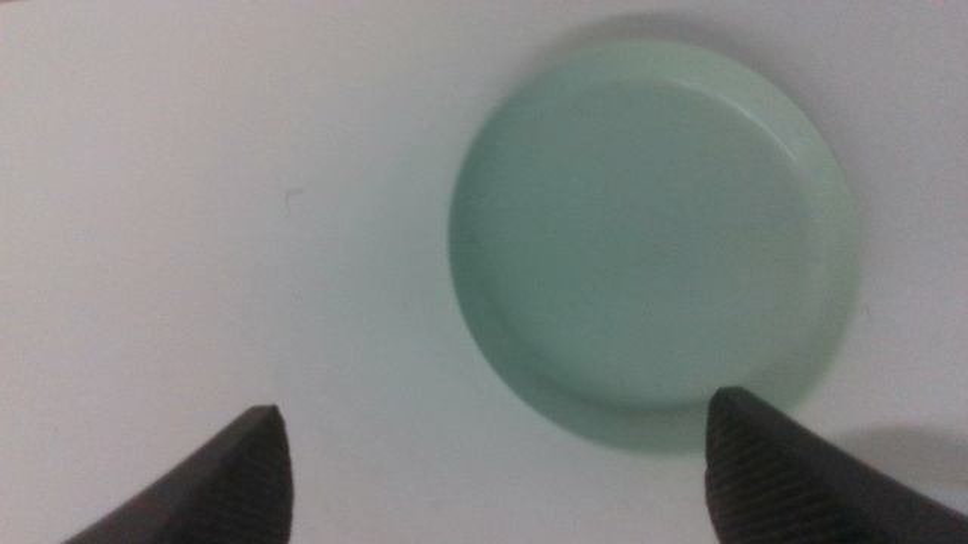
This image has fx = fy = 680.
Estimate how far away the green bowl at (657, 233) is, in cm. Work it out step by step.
True span ≈ 19.3 cm
Edge pixels: (457, 290), (841, 176)
Span in the image = √((841 - 457)² + (290 - 176)²) = 401 px
Distance = focal length × true span / span in the image = 680 × 19.3 / 401 = 32.7 cm
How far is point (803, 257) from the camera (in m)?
0.326
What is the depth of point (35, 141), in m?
0.329
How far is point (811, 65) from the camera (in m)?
0.343
